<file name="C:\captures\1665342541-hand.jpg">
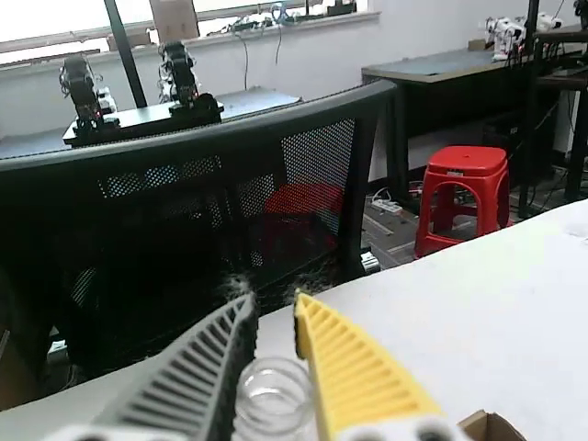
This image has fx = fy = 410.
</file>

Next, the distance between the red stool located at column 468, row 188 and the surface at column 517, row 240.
133 centimetres
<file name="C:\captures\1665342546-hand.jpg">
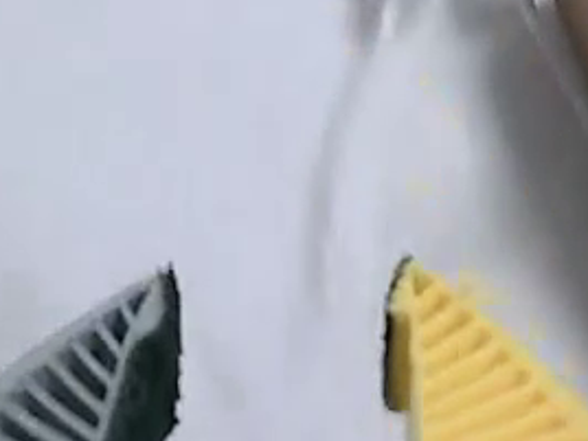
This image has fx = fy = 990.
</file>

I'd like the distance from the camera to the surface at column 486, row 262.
33 centimetres
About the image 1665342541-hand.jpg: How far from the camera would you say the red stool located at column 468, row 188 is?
174 centimetres
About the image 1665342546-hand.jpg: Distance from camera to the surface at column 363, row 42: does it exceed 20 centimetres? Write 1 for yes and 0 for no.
1
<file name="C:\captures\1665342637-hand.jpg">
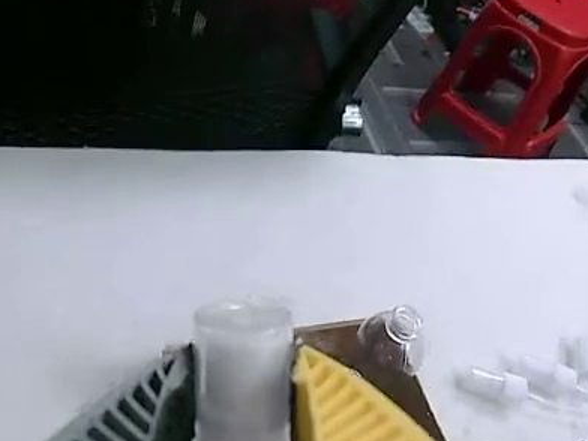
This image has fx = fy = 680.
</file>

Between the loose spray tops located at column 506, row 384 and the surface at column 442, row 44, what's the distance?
172 centimetres
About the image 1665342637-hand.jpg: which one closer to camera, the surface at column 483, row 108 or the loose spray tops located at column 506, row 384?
the loose spray tops located at column 506, row 384
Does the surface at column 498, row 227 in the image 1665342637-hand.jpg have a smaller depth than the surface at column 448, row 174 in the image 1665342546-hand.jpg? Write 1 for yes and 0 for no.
0
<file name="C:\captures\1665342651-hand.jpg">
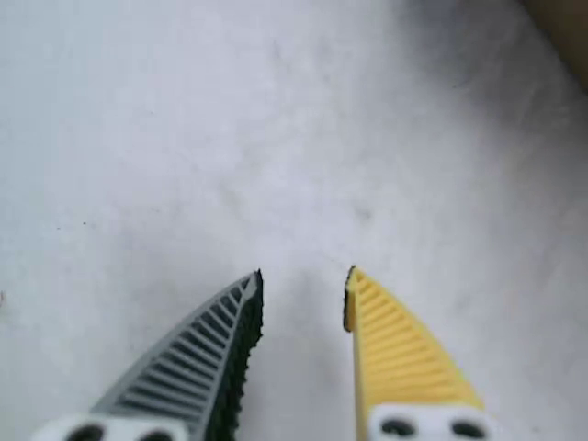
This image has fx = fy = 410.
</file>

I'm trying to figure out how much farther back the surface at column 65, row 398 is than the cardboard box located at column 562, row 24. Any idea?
7 centimetres
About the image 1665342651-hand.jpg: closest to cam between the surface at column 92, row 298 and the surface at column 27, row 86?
the surface at column 92, row 298
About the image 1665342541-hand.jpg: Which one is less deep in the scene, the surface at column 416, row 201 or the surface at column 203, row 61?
the surface at column 203, row 61
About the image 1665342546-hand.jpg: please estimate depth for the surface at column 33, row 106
38 centimetres
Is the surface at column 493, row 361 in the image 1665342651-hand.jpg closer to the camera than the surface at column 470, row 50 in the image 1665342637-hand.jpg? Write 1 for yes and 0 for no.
1
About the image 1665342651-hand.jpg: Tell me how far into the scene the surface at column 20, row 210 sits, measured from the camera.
27 centimetres
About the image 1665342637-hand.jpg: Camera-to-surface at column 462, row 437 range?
47 centimetres
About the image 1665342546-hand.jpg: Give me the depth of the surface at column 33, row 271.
36 centimetres
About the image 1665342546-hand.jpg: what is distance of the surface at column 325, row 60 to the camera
36 centimetres
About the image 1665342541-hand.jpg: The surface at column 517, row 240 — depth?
50 centimetres
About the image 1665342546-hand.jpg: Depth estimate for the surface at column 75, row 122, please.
37 centimetres
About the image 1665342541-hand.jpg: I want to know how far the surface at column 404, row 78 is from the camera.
213 centimetres
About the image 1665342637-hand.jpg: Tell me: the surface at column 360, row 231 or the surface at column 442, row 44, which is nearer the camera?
the surface at column 360, row 231
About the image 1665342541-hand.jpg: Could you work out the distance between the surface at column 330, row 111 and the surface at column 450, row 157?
160 centimetres
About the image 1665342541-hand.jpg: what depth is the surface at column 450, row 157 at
189 centimetres
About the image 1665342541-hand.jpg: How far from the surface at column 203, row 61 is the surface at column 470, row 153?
140 centimetres
